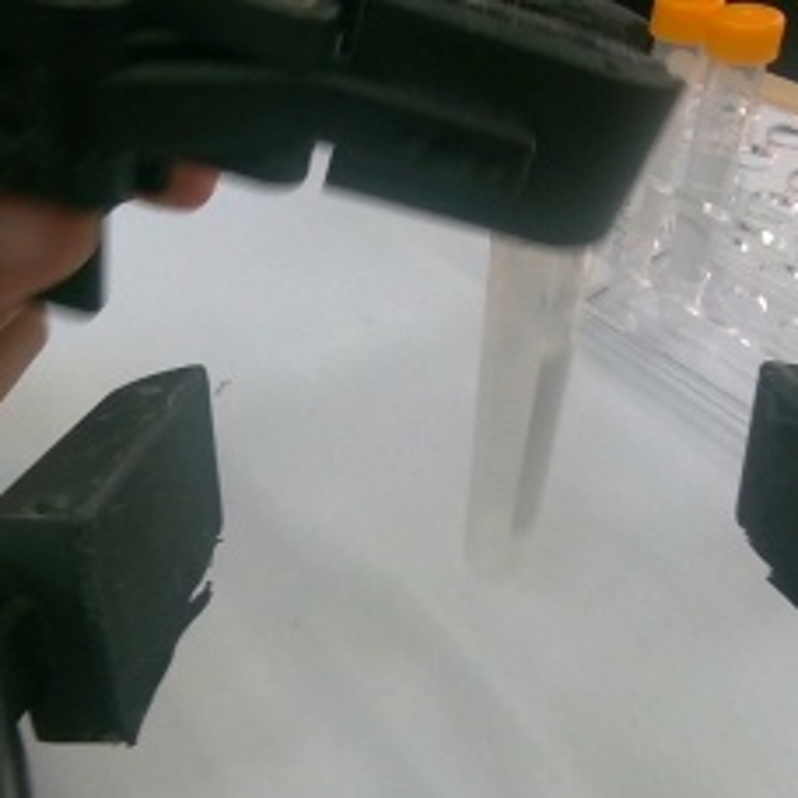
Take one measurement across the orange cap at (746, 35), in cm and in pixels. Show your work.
True span: about 2.0 cm
Edge pixels: (708, 35), (782, 35)
Apparent span = 782 - 708 = 74 px
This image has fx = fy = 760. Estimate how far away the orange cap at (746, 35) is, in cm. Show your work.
Depth = focal length * true span / apparent span = 760 * 2.0 / 74 = 20.5 cm
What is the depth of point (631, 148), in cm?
9.2
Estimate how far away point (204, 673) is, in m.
0.209
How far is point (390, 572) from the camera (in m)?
0.231
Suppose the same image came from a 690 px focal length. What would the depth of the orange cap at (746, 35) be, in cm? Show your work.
Depth = focal length * true span / apparent span = 690 * 2.0 / 74 = 18.6 cm
